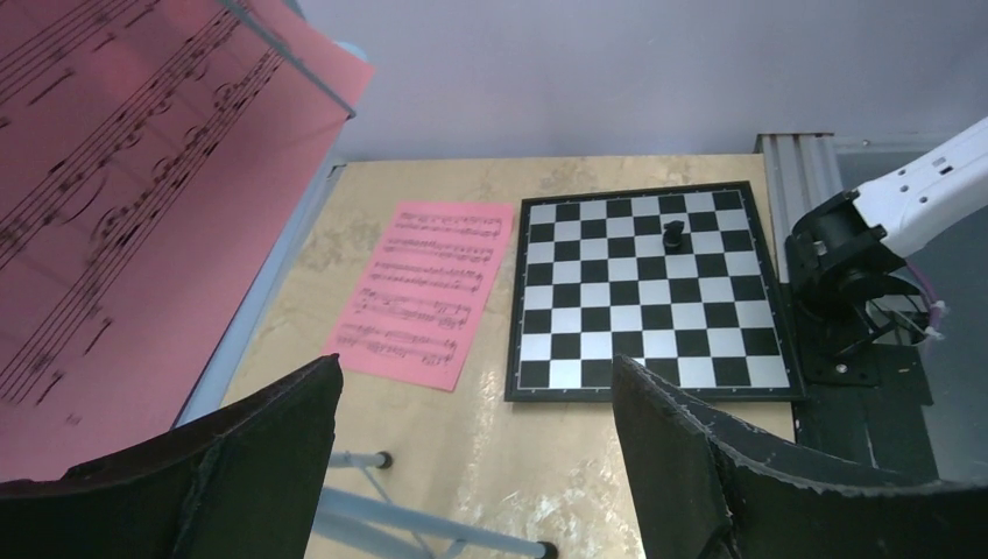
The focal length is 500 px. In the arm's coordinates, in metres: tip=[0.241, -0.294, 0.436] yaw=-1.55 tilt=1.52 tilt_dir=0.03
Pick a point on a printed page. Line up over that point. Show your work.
Printed page: pixel (128, 198)
Going straight down, the gripper lands: below the image
Error right in the image ≈ -0.096 m
Error up in the image ≈ 0.042 m
Image right, in the arm's axes = (cos(yaw), sin(yaw)) = (cos(-1.55), sin(-1.55)) = (0.021, -1.000)
Image up, in the arm's axes = (-sin(yaw), cos(yaw)) = (1.000, 0.021)
Move = error right · image right + error up · image up = -0.096 · (0.021, -1.000) + 0.042 · (1.000, 0.021) = (0.040, 0.097) m
Goal = tip + move = (0.241, -0.294) + (0.040, 0.097) = (0.281, -0.197) m
Distance to move = √(0.040² + 0.097²) = 0.105 m
Lined up before moving (within 0.02 m)? 0.105 ≥ 0.02, so no
